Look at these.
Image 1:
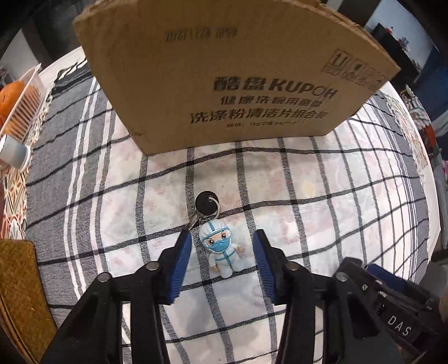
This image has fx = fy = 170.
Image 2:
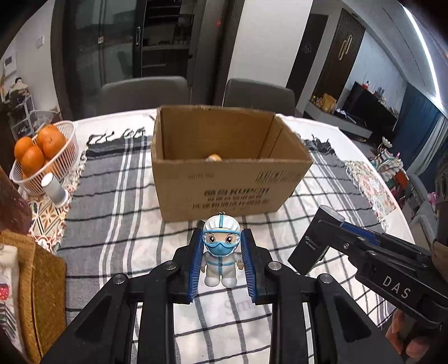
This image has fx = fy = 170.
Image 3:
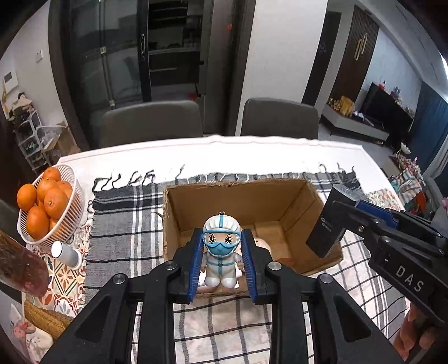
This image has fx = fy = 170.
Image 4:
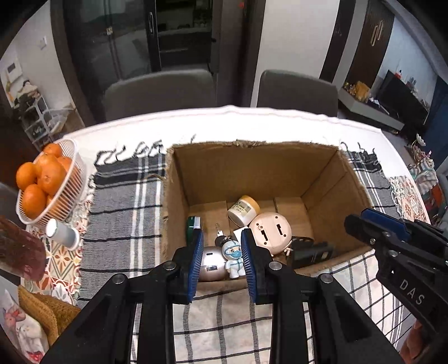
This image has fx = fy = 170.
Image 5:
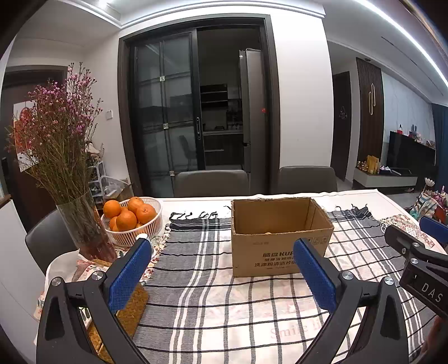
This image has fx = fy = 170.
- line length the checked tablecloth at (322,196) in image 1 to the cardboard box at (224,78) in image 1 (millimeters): 163
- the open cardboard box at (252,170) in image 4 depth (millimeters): 232
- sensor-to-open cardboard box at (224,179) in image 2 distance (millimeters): 222
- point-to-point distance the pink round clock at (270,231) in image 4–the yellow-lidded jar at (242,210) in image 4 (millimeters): 53
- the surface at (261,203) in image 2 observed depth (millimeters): 300
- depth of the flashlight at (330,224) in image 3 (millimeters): 128
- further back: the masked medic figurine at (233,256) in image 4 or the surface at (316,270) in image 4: masked medic figurine at (233,256) in image 4
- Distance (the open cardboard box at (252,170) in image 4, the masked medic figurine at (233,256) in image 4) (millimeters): 117
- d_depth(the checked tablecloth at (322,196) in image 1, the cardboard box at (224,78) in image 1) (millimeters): 91
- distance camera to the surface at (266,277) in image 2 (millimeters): 74
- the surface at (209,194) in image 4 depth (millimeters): 274
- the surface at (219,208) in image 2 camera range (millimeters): 280
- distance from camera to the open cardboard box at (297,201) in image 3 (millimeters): 300
